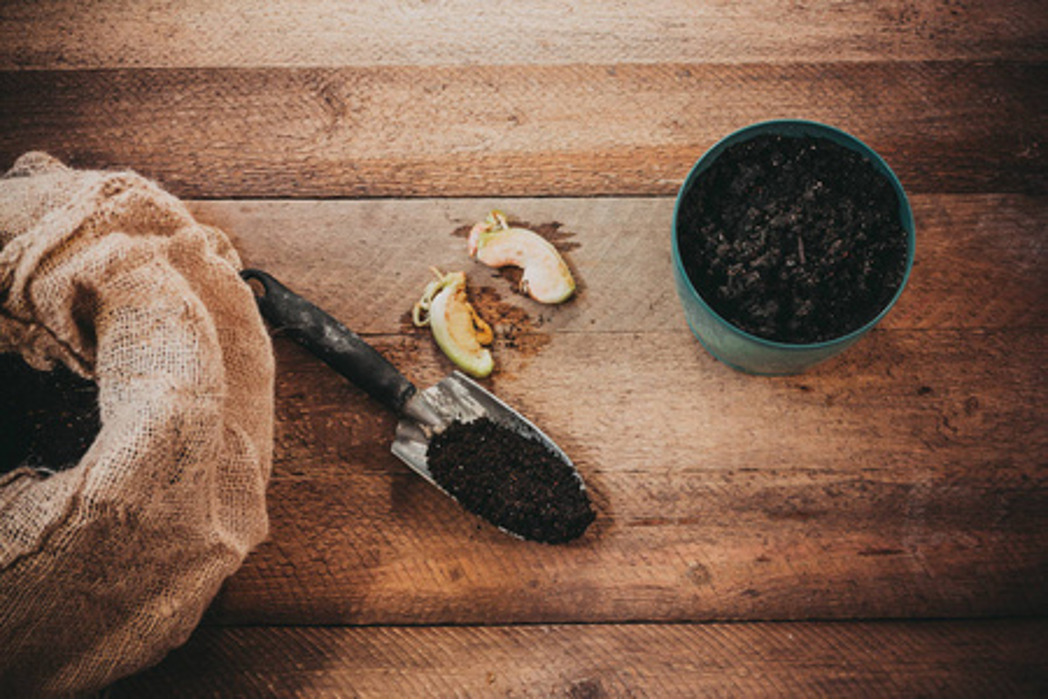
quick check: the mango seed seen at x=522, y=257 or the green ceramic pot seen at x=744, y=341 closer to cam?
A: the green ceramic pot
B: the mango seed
A
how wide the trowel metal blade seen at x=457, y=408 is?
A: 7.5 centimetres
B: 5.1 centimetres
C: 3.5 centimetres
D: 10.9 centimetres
A
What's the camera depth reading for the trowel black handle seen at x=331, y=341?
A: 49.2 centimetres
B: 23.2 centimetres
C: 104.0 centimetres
A
